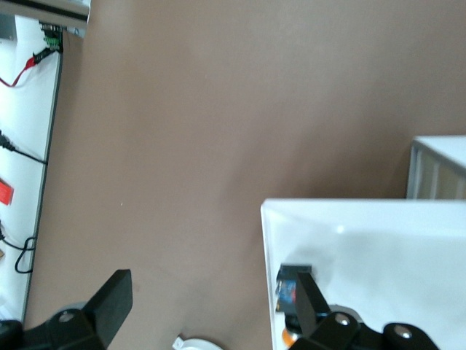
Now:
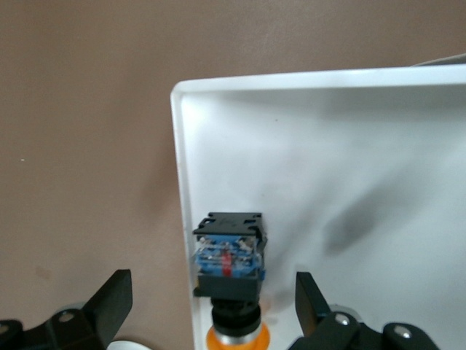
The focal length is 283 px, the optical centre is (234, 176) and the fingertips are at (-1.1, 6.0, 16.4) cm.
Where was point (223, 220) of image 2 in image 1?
[291, 270]
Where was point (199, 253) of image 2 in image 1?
[278, 290]
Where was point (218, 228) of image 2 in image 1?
[289, 276]
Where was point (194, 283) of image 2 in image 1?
[275, 305]
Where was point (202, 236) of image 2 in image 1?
[280, 280]
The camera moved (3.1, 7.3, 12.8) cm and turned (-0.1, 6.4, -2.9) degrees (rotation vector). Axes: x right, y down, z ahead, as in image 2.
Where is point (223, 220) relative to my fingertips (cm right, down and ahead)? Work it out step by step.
Match in image 1: (291, 270)
Lens distortion: small
Corrected for the turn = (291, 270) rotated by (0.1, -6.4, 2.9) degrees = (254, 270)
Shift in y = 270 − 220 = 50 px
Pixels from centre = 270 − 176 = 94 px
Depth = (focal length × move down − pixels from centre × move ahead) ÷ shift = (283 × 7.3 − 94 × 12.8) ÷ 50 = (2065.9 − 1203.2) ÷ 50 = 862.7 ÷ 50 = 17.3 cm
Right of the camera = (x − centre x) × depth ÷ focal length = (223 − 234) × 17.3 ÷ 283 = -0.7 cm
Down from the camera = (y − centre y) × depth ÷ focal length = (220 − 176) × 17.3 ÷ 283 = 2.7 cm
Offset = (right, down, depth) − fingertips = (-0.7, 2.7, 17.3) − (-1.1, 6.0, 16.4) = (0.4, -3.3, 0.9) cm
Between the fingers? no
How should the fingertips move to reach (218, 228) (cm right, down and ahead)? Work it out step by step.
Match in image 1: (289, 276)
Lens distortion: small
Corrected for the turn = (289, 276) rotated by (0.1, -6.4, 2.9) degrees = (252, 276)
Shift in y = 276 − 228 = 48 px
Pixels from centre = 276 − 176 = 100 px
Depth = (focal length × move down − pixels from centre × move ahead) ÷ shift = (283 × 7.3 − 100 × 12.8) ÷ 48 = (2065.9 − 1280) ÷ 48 = 785.9 ÷ 48 = 16.4 cm
Right of the camera = (x − centre x) × depth ÷ focal length = (218 − 234) × 16.4 ÷ 283 = -0.9 cm
Down from the camera = (y − centre y) × depth ÷ focal length = (228 − 176) × 16.4 ÷ 283 = 3.0 cm
Offset = (right, down, depth) − fingertips = (-0.9, 3.0, 16.4) − (-1.1, 6.0, 16.4) = (0.2, -3.0, 0.0) cm
Between the fingers? no
